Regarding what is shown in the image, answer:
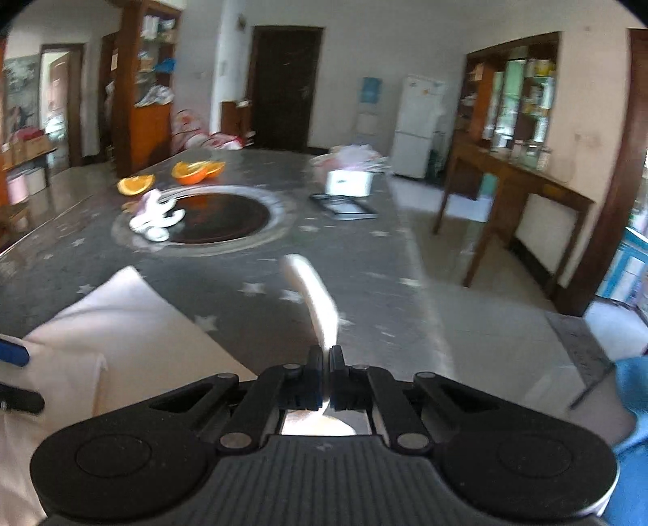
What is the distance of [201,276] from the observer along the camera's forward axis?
0.32 meters

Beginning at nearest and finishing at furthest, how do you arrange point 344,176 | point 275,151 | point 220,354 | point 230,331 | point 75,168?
point 220,354, point 230,331, point 344,176, point 275,151, point 75,168

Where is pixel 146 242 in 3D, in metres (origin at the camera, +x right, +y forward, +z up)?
(-0.251, 0.372, 0.054)

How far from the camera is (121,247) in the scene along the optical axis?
1.159 feet

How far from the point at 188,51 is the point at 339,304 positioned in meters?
4.04

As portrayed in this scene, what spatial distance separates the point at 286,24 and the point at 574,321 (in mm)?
4828

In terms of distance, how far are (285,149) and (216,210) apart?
166.12 inches

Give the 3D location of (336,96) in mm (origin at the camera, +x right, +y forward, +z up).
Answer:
(179, 3704, 2617)

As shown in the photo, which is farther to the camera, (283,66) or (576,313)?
(283,66)

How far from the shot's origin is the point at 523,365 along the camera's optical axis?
116.9 cm

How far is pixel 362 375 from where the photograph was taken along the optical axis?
0.10 m

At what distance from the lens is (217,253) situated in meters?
0.37

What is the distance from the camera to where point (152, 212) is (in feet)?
1.32

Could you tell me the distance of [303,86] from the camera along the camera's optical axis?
12.144 feet

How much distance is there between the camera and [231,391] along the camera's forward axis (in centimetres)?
8.0

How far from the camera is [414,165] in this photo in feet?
12.09

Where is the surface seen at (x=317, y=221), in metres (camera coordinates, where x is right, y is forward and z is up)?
(-0.011, 0.489, 0.096)

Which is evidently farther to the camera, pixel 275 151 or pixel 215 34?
pixel 215 34

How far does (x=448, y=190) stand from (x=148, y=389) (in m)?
2.29

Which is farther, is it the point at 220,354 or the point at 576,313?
the point at 576,313

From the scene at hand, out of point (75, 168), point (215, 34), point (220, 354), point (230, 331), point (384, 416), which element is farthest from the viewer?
point (75, 168)

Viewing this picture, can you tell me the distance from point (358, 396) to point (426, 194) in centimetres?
351.4

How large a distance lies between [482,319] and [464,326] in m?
0.16
